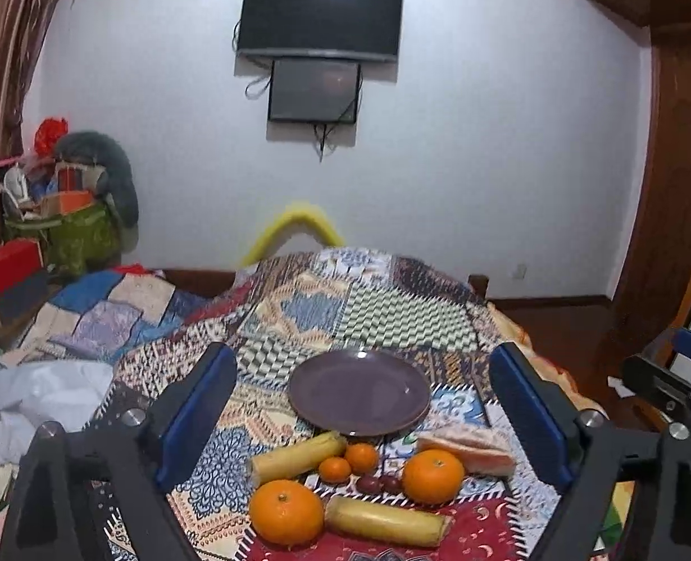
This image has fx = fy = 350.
Estimate the true distance between pixel (182, 301) and pixel (360, 239).
A. 1.91 metres
B. 0.94 metres
C. 0.46 metres
=> B. 0.94 metres
Estimate the true distance between pixel (564, 119) and pixel (362, 211).
A. 0.79 metres
B. 1.25 metres
C. 0.50 metres
=> B. 1.25 metres
Estimate the true distance between pixel (462, 28) and pixel (239, 505).
A. 1.27 metres
B. 2.68 metres
C. 1.85 metres
D. 3.88 metres
=> C. 1.85 metres
Is the separation between pixel (239, 505) and the camera under 0.44 metres?
A. No
B. Yes
=> B. Yes
